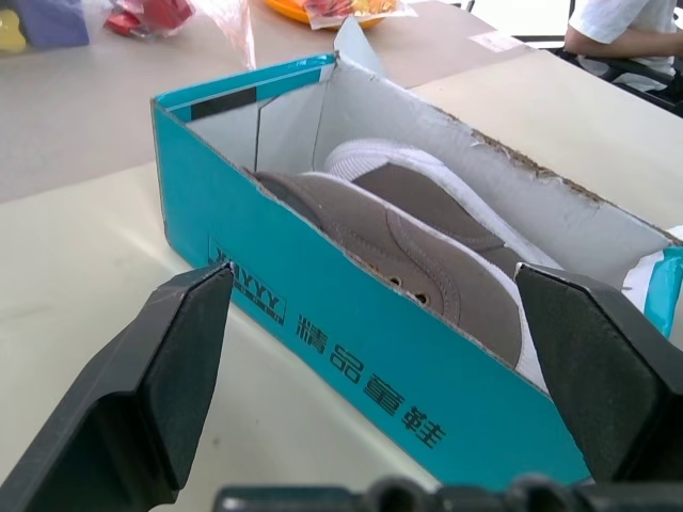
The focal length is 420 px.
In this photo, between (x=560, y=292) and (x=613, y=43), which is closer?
(x=560, y=292)

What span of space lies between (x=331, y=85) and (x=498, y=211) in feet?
0.42

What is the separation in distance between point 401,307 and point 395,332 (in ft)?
0.04

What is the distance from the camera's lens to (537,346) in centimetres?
9.3

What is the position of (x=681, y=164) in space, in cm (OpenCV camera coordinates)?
(40.7, -11.1, 49.6)

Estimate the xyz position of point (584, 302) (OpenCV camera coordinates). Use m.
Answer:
(0.044, 0.008, 0.075)

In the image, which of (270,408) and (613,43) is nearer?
(270,408)

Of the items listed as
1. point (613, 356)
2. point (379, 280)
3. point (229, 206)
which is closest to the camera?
point (613, 356)

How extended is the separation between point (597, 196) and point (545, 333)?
16.0cm

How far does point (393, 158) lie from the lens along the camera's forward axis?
0.23m

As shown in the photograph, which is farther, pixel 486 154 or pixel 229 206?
pixel 486 154

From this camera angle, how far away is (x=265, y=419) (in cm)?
18.6

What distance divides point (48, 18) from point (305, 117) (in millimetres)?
275

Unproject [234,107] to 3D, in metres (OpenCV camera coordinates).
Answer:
(-0.054, -0.076, 0.211)

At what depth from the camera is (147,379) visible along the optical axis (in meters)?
0.06

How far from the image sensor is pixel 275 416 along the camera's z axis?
0.618 feet

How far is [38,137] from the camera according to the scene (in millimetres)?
290

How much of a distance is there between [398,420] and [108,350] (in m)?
0.14

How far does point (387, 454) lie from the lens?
18.7 centimetres

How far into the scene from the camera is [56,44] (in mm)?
369

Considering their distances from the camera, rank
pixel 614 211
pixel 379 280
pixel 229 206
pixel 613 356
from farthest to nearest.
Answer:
1. pixel 614 211
2. pixel 229 206
3. pixel 379 280
4. pixel 613 356

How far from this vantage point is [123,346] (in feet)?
0.21

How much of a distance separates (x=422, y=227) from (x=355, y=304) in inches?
2.38
